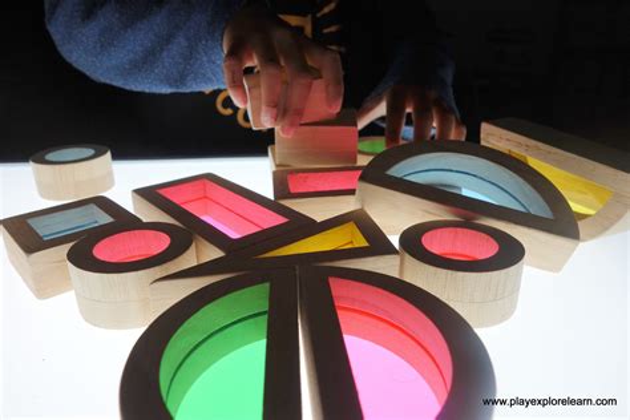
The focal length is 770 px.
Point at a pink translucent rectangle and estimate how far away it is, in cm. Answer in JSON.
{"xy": [222, 208], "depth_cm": 51.5}
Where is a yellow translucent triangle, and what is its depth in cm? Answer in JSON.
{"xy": [323, 242], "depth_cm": 45.3}
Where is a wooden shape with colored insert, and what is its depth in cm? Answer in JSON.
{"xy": [287, 253], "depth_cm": 43.8}
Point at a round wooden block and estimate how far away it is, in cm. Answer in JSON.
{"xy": [125, 270], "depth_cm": 41.5}
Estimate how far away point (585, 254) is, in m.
0.475
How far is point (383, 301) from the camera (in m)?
0.378
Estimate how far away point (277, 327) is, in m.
0.361
